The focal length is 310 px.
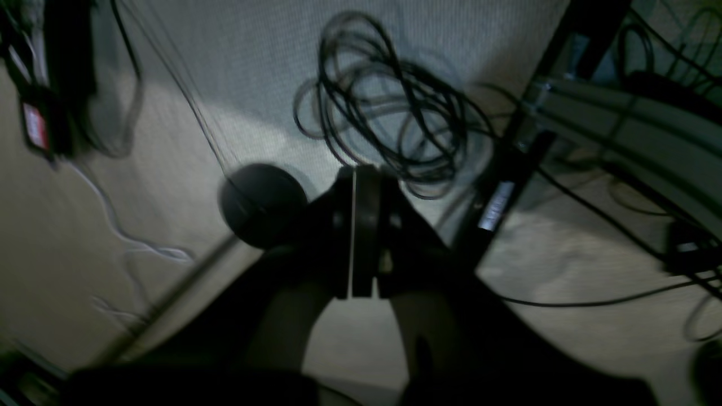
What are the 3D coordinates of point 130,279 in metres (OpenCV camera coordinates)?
(-0.313, 0.097, 0.402)

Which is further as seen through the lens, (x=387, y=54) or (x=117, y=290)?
(x=117, y=290)

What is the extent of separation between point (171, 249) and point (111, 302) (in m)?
0.154

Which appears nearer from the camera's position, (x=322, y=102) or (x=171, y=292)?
(x=322, y=102)

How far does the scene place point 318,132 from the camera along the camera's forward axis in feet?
0.959

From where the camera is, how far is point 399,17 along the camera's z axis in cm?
24.3

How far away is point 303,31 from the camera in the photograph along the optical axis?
25.5 cm

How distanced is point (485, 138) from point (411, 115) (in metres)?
0.071

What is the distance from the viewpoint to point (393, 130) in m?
0.283

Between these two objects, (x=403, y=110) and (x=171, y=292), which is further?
(x=171, y=292)

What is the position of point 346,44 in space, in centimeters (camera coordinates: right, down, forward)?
(-1.7, -13.5, 25.5)

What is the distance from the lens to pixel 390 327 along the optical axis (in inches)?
13.57

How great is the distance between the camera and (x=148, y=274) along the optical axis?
394mm

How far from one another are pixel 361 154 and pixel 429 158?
6.6 cm

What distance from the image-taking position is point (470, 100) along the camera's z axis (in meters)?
0.266

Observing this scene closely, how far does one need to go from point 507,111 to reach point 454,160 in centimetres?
6.1

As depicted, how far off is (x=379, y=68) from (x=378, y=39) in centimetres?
2.2

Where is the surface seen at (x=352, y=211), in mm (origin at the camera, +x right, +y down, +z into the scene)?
(-4, 1, 95)

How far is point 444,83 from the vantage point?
261 mm

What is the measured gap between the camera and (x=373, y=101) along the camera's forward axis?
10.75 inches
